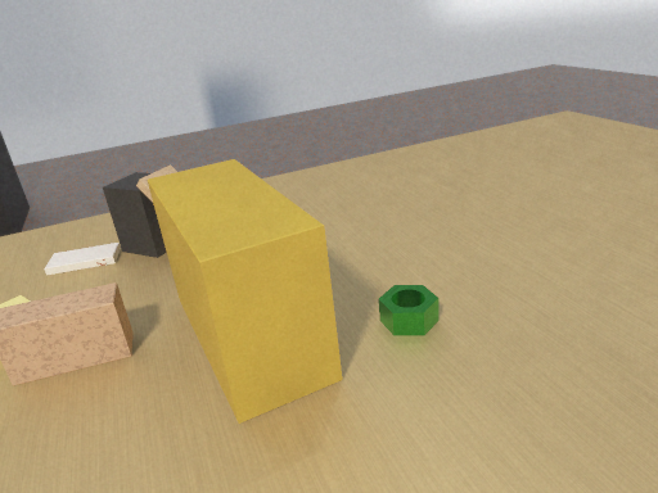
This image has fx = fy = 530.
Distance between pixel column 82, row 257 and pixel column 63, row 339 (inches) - 7.5 inches
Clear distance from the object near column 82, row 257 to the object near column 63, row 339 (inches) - 5.6 inches
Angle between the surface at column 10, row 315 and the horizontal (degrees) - 0°
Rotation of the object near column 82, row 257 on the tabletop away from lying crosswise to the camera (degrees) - 11°
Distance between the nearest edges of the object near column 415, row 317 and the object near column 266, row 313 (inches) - 2.1 inches
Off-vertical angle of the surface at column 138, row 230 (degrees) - 0°
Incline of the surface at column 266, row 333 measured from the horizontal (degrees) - 90°
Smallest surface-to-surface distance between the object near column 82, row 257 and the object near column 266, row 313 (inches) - 5.0 inches
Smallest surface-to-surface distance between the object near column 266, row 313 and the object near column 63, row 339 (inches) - 1.7 inches
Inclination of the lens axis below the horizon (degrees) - 26°
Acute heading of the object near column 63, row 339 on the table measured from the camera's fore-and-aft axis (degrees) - 76°
